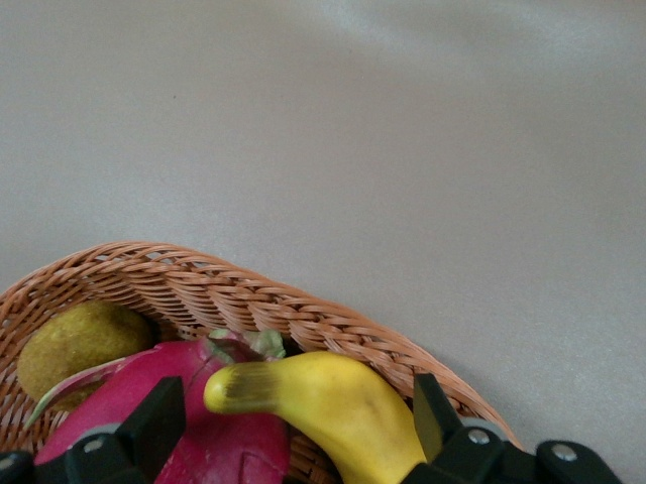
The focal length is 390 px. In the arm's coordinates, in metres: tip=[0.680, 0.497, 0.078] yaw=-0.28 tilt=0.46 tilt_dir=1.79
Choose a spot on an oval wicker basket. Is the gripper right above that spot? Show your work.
Oval wicker basket: at (192, 291)
Spot straight below the gripper: (299, 385)
Gap right in the picture ≈ -0.068 m
Gap up in the picture ≈ 0.046 m
Picture right, in the arm's axes = (cos(yaw), sin(yaw)) = (cos(-0.28), sin(-0.28)) = (0.961, -0.276)
Picture up, in the arm's axes = (-sin(yaw), cos(yaw)) = (0.276, 0.961)
Move = gap right × picture right + gap up × picture up = -0.068 × (0.961, -0.276) + 0.046 × (0.276, 0.961) = (-0.053, 0.063) m
Target = tip + move = (0.680, 0.497) + (-0.053, 0.063) = (0.627, 0.560) m
Distance to move = √((-0.053)² + 0.063²) = 0.082 m
Lined up (within 0.02 m)? 0.082 ≥ 0.02, so no
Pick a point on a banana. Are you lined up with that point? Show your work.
Banana: at (324, 392)
Spot straight below the gripper: (299, 385)
Gap right in the picture ≈ 0.011 m
Gap up in the picture ≈ -0.003 m
Picture right, in the arm's axes = (cos(yaw), sin(yaw)) = (cos(-0.28), sin(-0.28)) = (0.961, -0.276)
Picture up, in the arm's axes = (-sin(yaw), cos(yaw)) = (0.276, 0.961)
Move = gap right × picture right + gap up × picture up = 0.011 × (0.961, -0.276) + (-0.003) × (0.276, 0.961) = (0.010, -0.006) m
Target = tip + move = (0.680, 0.497) + (0.010, -0.006) = (0.690, 0.491) m
Distance to move = √(0.010² + (-0.006)²) = 0.012 m
Lined up (within 0.02 m)? 0.012 < 0.02, so yes
